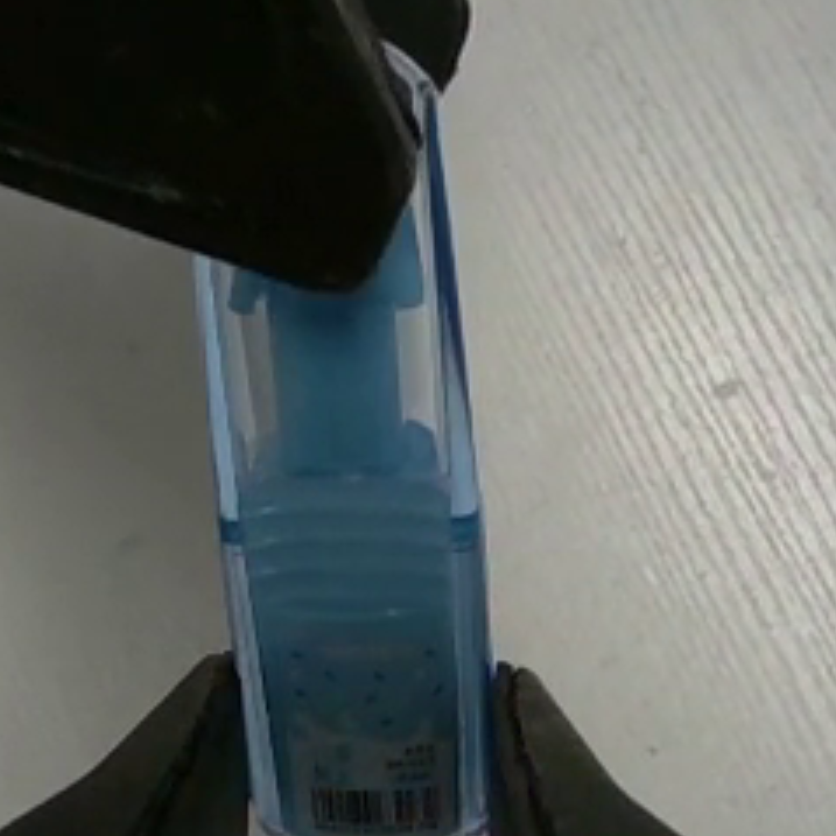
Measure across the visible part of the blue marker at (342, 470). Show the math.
True size ≈ 2.4 cm
Edge pixels: (218, 483), (473, 458)
Apparent size = √((473 - 218)² + (483 - 458)²) = 256 px
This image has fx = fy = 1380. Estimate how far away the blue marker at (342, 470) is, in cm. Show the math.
Depth = focal length · true size / apparent size = 1380 · 2.4 / 256 = 12.9 cm
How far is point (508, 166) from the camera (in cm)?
33.9
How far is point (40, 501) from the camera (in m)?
0.350
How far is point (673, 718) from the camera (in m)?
0.334
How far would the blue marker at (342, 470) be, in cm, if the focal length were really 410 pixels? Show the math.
Depth = focal length · true size / apparent size = 410 · 2.4 / 256 = 3.8 cm
